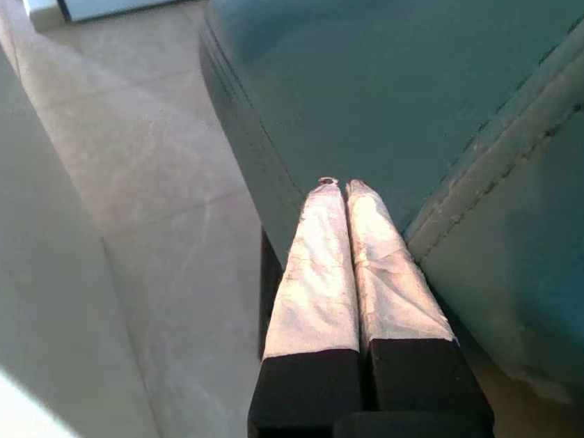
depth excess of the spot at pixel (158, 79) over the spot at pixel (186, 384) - 72 centimetres
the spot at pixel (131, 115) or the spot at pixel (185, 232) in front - the spot at pixel (185, 232)
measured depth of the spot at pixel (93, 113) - 135 centimetres
